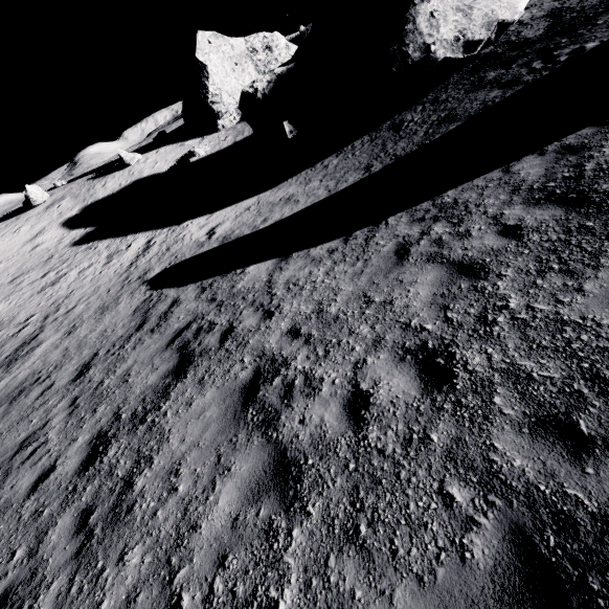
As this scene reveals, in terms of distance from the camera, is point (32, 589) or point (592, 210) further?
point (592, 210)

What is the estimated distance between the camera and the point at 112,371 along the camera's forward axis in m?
8.34

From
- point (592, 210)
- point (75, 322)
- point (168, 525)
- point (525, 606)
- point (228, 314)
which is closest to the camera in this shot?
point (525, 606)

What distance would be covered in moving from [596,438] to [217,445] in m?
4.15

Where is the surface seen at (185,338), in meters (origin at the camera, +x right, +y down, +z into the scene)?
(-2.95, 0.84, 8.23)

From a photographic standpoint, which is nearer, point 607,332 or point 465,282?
point 607,332

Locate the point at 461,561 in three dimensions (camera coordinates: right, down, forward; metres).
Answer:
(1.15, 1.88, 2.46)

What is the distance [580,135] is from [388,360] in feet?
22.8

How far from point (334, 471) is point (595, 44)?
15.4m

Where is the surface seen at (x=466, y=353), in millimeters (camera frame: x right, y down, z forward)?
(1939, 584, 4060)

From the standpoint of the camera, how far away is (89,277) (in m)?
17.1

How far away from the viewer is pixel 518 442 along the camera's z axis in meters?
2.96

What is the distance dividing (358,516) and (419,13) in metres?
19.7

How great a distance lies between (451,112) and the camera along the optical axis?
13349 millimetres

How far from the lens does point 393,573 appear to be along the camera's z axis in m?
2.59

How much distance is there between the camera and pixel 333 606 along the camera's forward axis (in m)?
2.60

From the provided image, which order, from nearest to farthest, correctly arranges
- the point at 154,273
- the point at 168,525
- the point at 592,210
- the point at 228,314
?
the point at 168,525 → the point at 592,210 → the point at 228,314 → the point at 154,273

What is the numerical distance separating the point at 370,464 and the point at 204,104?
36.2 metres

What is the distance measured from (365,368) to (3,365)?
13.6m

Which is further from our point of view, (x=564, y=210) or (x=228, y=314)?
(x=228, y=314)

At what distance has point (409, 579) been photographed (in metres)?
2.52

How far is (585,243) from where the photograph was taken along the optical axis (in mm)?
4668

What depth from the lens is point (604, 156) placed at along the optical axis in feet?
20.3
